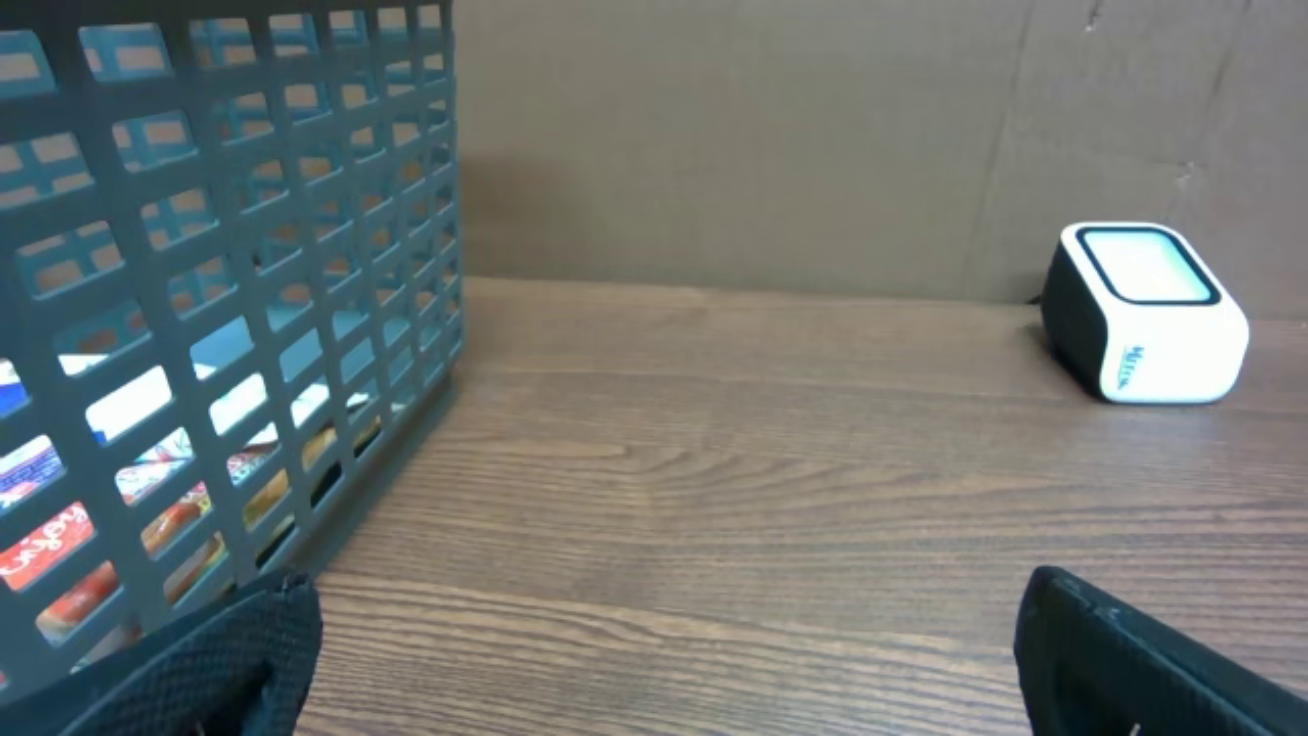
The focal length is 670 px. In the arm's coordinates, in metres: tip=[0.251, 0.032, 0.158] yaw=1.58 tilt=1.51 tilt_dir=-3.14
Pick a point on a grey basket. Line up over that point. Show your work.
Grey basket: pixel (229, 193)
Going straight down, the gripper lands: below the picture
Gap right in the picture ≈ -0.128 m
Gap up in the picture ≈ 0.133 m
Picture right, in the arm's axes = (cos(yaw), sin(yaw)) = (cos(1.58), sin(1.58)) = (-0.009, 1.000)
Picture up, in the arm's axes = (-sin(yaw), cos(yaw)) = (-1.000, -0.009)
Move = gap right × picture right + gap up × picture up = -0.128 × (-0.009, 1.000) + 0.133 × (-1.000, -0.009) = (-0.132, -0.129) m
Target = tip + move = (0.251, 0.032) + (-0.132, -0.129) = (0.119, -0.097) m
Length of the move = √((-0.132)² + (-0.129)²) = 0.185 m
Already lined up (within 0.02 m)? 0.185 ≥ 0.02, so no
